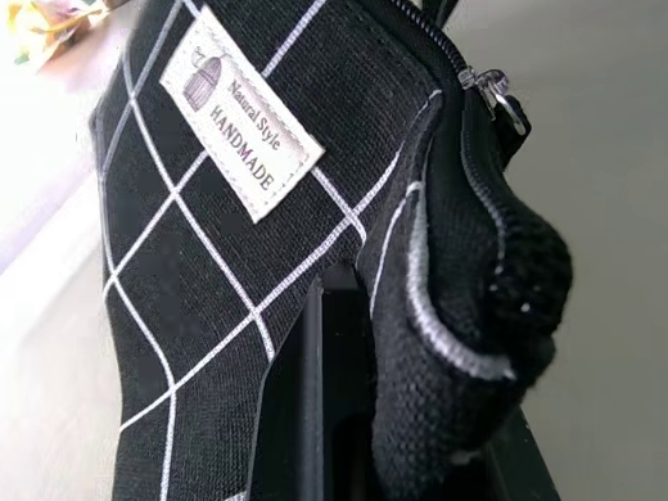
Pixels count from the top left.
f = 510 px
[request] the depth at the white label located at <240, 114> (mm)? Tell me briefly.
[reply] In this image, the depth of the white label located at <240, 114> is roughly 124 millimeters.
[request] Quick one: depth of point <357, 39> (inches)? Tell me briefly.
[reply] In camera coordinates, point <357, 39> has a depth of 4.1 inches.
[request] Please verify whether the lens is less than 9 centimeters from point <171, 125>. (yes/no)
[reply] No.
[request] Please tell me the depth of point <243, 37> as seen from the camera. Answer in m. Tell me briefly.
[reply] The distance between the lens and point <243, 37> is 0.123 meters.
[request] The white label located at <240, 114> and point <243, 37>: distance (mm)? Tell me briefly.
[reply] distance from the white label located at <240, 114> to point <243, 37> is roughly 19 millimeters
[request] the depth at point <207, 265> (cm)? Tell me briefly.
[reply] Point <207, 265> sits 13.9 centimeters from the camera.
